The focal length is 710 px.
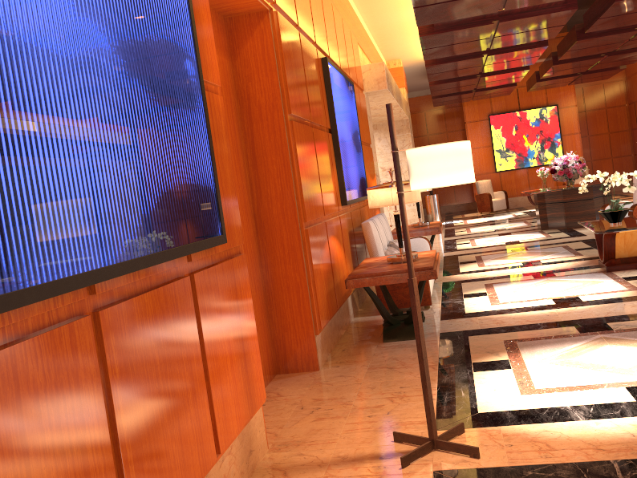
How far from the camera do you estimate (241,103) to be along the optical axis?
5.15m

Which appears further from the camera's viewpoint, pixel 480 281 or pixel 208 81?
pixel 480 281

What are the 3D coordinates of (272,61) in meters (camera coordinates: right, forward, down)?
(-0.33, 5.08, -1.28)

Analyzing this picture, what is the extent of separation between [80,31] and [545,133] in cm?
2043

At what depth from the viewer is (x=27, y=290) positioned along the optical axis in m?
1.66

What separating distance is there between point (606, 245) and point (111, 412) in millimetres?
6768

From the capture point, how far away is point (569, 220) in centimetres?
1289

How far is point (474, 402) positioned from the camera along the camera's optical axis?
13.2 feet

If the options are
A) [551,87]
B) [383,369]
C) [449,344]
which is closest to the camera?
[383,369]

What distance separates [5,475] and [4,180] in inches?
26.2

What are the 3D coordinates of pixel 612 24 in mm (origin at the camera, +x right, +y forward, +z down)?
(4668, 11286, -3408)

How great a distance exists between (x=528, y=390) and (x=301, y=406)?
1.36m

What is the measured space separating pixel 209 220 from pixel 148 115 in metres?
0.63

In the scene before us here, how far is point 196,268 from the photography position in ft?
9.76

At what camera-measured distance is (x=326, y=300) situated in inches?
219

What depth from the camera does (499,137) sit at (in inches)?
835

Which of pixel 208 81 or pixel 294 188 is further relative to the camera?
pixel 294 188

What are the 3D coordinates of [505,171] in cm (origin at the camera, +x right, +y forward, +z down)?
(557, 2127, -203)

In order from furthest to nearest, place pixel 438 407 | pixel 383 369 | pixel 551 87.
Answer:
pixel 551 87 → pixel 383 369 → pixel 438 407

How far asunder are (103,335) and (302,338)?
10.5 ft

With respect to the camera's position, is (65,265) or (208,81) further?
(208,81)

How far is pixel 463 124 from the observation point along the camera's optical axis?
23.5 m

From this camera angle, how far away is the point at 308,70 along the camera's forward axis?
609 centimetres
